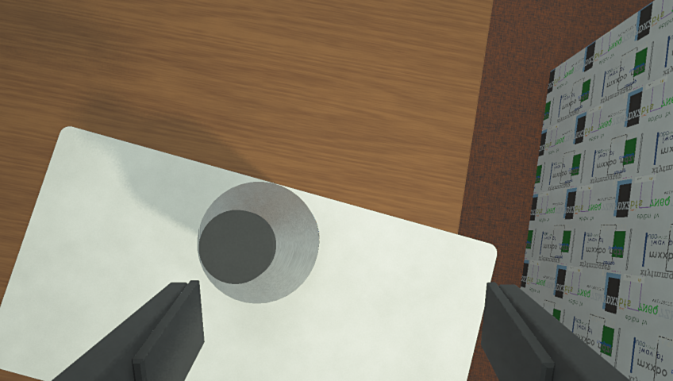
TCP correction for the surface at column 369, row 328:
0.024 meters to the right, 0.165 meters down
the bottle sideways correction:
0.036 meters to the left
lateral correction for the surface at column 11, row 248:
0.286 meters to the left
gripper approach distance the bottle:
0.082 meters
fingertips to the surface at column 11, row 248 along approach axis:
0.268 meters
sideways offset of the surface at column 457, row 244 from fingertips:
0.103 meters to the right
